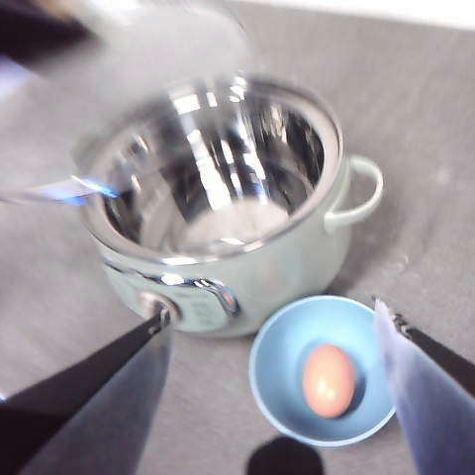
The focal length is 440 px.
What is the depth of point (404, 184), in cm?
52.3
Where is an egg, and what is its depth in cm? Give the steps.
Location: (330, 380)
Opposite edges: (329, 344), (329, 418)
Size in pixels = 418 − 344 = 74 px
True size ≈ 5.6 cm
Depth = focal length × true size ÷ size in pixels = 440 × 5.6 ÷ 74 = 33.3 cm
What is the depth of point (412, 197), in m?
0.51
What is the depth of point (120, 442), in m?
0.09
